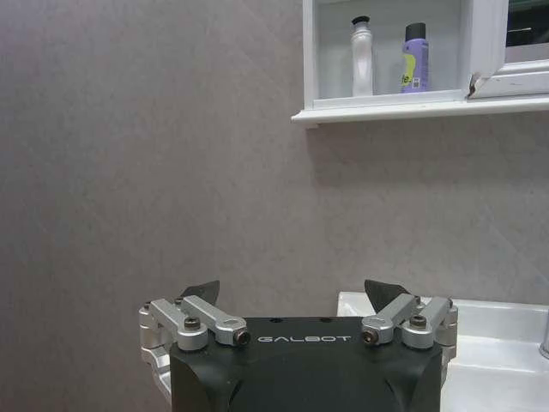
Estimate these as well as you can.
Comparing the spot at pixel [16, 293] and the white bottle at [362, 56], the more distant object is the spot at pixel [16, 293].
